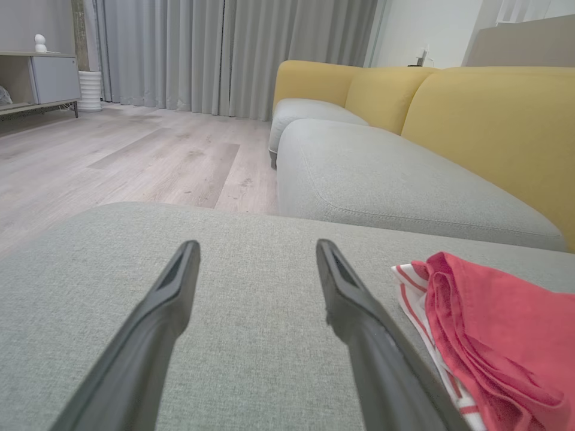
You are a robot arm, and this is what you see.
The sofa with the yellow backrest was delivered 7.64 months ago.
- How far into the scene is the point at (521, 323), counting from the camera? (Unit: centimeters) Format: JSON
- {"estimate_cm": 21}
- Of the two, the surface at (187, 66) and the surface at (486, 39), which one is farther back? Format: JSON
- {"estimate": "surface at (187, 66)"}
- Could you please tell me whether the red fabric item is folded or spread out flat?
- It is folded.
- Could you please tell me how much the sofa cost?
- I can't tell from the photo.
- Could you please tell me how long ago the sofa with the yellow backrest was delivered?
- The sofa was delivered 7.64 months ago.
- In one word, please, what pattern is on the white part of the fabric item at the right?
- Stripes
